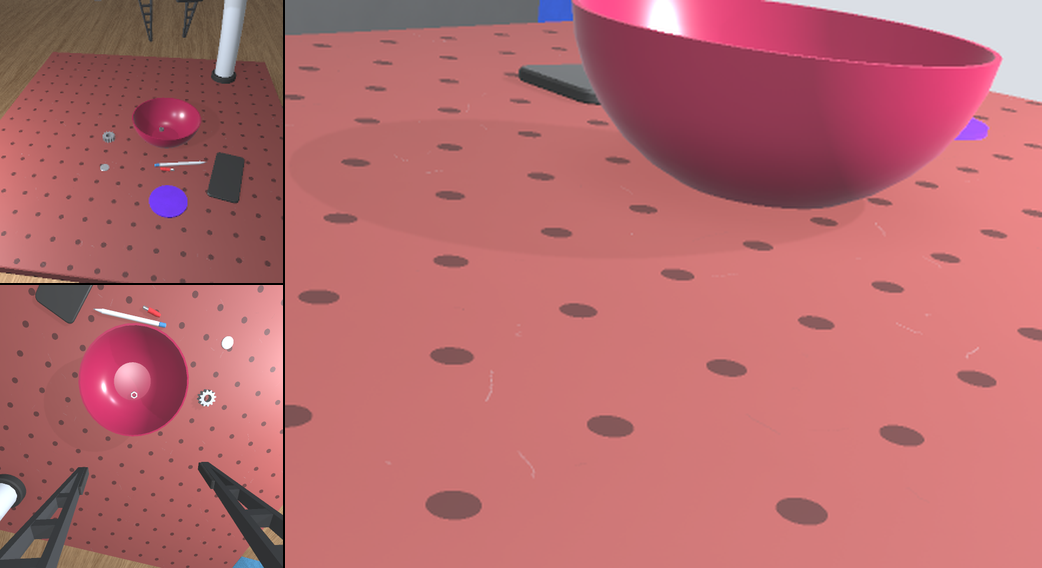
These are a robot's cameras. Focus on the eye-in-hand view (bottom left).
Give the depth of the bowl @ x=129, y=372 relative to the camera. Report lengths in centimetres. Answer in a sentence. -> The bowl @ x=129, y=372 lies at roughly 36.6 cm from the camera.
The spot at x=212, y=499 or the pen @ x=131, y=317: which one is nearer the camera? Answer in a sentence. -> Between the spot at x=212, y=499 and the pen @ x=131, y=317, the one closer to the camera is the pen @ x=131, y=317.
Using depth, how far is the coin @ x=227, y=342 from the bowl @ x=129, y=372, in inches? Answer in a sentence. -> Going straight from the coin @ x=227, y=342 to the bowl @ x=129, y=372 covers 8.1 in.
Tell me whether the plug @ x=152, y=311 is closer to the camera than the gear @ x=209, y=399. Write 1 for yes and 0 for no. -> 1
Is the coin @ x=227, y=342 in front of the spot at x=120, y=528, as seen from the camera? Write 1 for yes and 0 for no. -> 1
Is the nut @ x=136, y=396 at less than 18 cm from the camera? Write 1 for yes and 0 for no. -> 0
